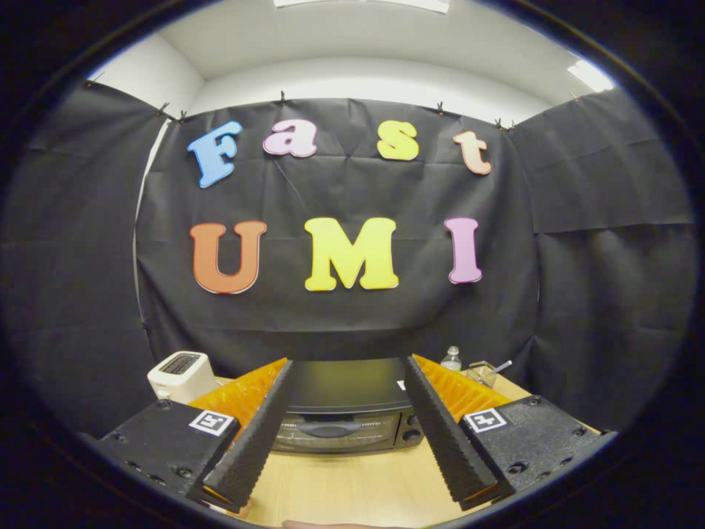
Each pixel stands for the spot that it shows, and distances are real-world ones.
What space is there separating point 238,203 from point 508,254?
115.9 cm

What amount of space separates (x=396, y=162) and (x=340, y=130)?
289mm

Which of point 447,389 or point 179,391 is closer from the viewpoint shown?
point 447,389

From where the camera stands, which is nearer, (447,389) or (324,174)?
(447,389)

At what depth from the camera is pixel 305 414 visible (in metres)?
0.323

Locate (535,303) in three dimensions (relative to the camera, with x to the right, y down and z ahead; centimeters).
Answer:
(88.4, 21.3, 86.8)

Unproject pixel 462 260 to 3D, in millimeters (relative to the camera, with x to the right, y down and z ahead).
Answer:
(439, -20, 877)

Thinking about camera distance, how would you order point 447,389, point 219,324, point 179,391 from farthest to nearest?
point 219,324, point 179,391, point 447,389

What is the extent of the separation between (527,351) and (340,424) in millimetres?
1084

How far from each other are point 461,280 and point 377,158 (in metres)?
0.656

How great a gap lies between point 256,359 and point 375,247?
0.669m

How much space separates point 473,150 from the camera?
88.5 cm

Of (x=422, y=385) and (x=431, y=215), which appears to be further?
(x=431, y=215)

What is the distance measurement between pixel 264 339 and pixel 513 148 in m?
1.602

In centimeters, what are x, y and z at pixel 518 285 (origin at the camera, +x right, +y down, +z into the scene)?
(75.1, 10.6, 87.7)

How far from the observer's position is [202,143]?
781 mm

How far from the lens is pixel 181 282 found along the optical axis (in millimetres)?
757

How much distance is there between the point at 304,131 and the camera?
830 mm

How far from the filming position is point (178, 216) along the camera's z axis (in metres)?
0.766

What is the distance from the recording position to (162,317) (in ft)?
2.411

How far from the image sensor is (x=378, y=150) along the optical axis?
0.862 m

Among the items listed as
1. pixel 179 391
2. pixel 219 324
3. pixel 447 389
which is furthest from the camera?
pixel 219 324

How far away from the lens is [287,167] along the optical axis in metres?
0.828
